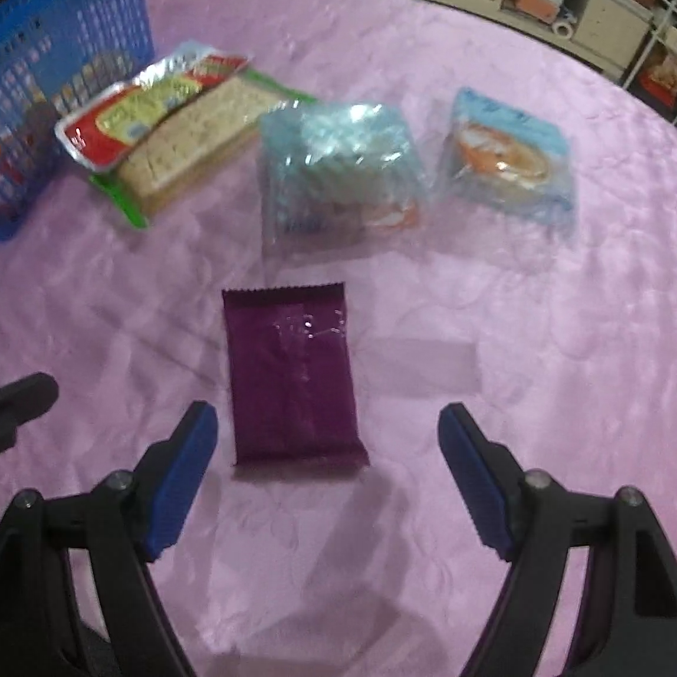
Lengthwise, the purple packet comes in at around 2.9 inches.
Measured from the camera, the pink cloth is 5.9 inches away.
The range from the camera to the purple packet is 5.8 inches.
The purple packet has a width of 2.0 inches.
